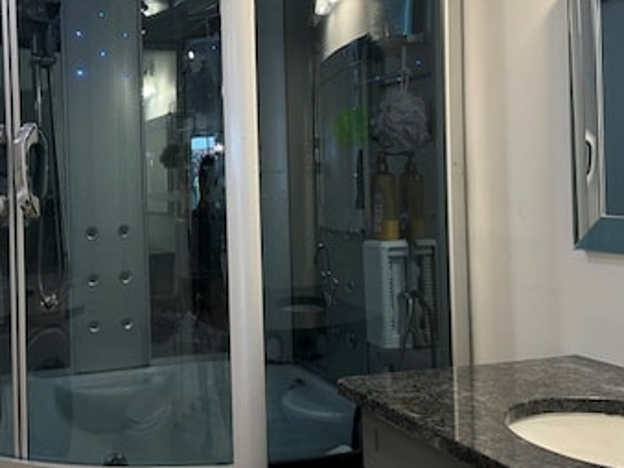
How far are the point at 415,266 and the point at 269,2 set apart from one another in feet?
2.56

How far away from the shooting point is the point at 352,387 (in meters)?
1.57

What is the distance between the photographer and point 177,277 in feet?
6.88

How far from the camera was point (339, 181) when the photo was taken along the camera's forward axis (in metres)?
2.10

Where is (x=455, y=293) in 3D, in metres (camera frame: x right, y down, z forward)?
(0.38, 0.16, 2.19)

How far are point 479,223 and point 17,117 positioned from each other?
1248mm

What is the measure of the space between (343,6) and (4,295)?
3.86 feet

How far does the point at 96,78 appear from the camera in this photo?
6.87 feet

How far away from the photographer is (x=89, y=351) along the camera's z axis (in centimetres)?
221

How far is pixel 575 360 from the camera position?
5.87 feet

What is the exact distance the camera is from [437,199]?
2.18m

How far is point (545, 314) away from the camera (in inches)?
77.3

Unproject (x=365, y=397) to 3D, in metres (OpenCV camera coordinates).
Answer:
(0.10, 0.30, 1.51)

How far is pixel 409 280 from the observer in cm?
217

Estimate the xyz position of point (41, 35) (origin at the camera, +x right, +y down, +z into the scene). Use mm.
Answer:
(-715, -523, 2070)

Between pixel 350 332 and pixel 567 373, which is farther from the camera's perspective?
pixel 350 332

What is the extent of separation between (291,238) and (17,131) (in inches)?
30.2

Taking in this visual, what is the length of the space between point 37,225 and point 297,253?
26.8 inches

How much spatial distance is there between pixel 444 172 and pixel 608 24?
605 mm

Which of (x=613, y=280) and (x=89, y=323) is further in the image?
(x=89, y=323)

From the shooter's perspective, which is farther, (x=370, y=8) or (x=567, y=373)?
(x=370, y=8)
